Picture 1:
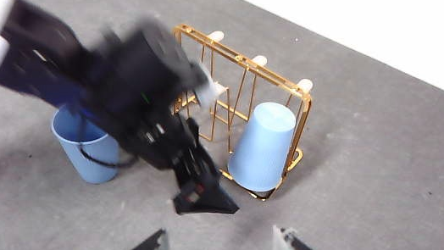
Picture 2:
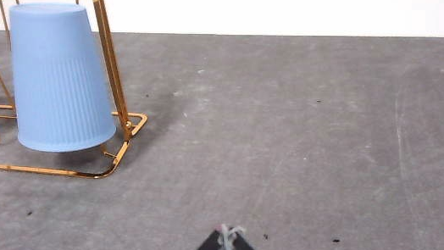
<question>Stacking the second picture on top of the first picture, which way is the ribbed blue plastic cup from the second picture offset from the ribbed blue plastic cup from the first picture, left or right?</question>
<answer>Left</answer>
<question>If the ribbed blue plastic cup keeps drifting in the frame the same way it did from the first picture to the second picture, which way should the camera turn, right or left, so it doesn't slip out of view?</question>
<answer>Left</answer>
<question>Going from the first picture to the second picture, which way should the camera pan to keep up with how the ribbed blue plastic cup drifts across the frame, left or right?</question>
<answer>Left</answer>
